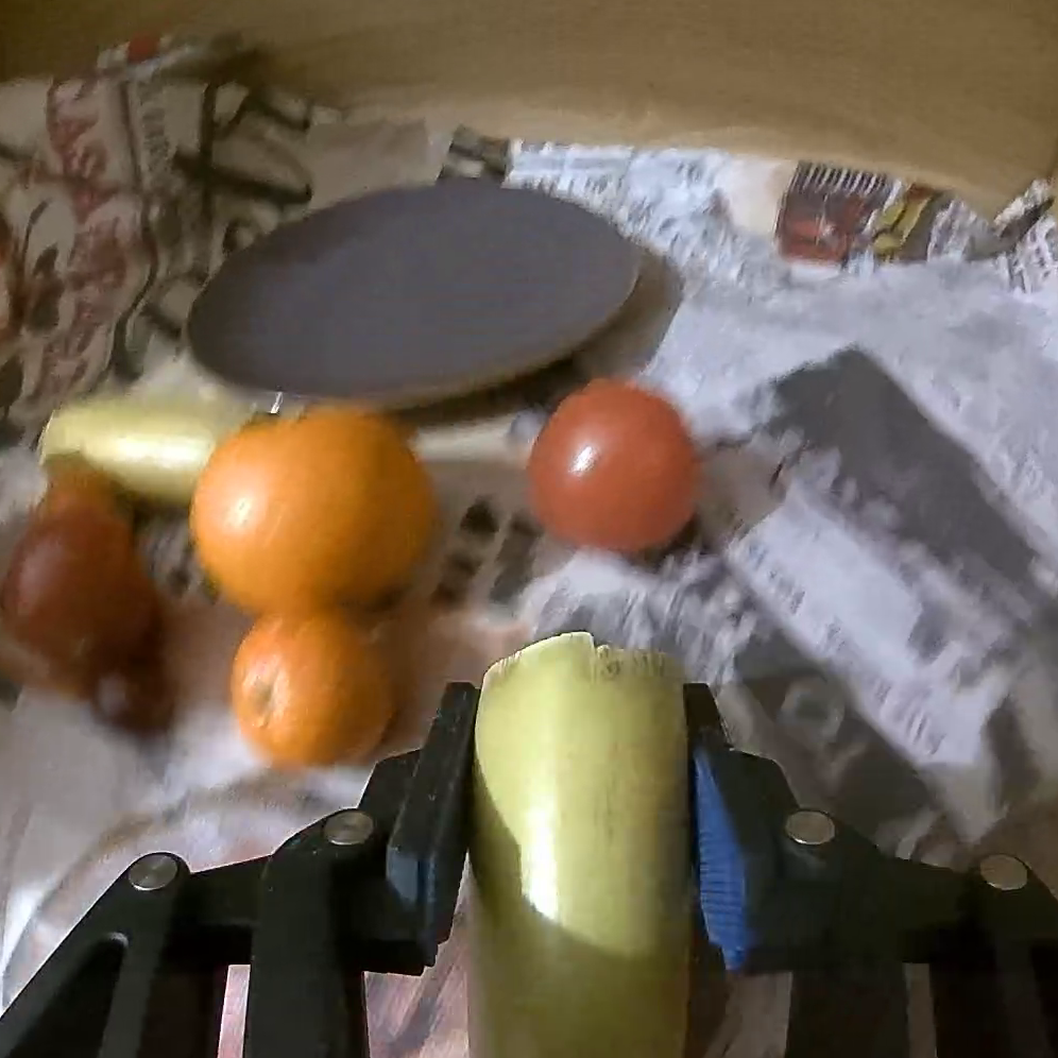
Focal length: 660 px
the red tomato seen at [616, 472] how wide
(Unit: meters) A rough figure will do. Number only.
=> 0.04
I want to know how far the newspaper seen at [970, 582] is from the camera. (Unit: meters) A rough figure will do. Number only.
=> 0.17
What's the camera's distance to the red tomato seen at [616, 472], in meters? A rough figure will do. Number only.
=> 0.16
